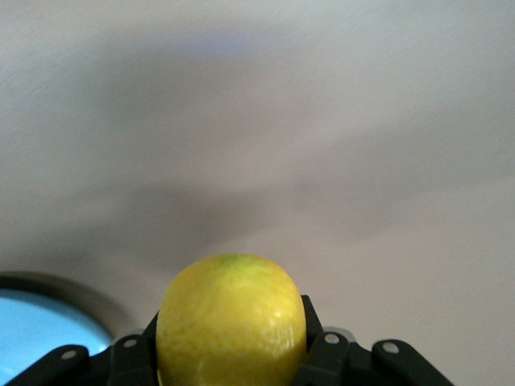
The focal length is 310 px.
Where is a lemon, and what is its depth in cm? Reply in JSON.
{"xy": [231, 329], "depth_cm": 10.6}
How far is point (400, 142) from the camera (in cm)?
22.7
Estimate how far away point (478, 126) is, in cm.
22.1
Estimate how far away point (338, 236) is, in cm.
26.7
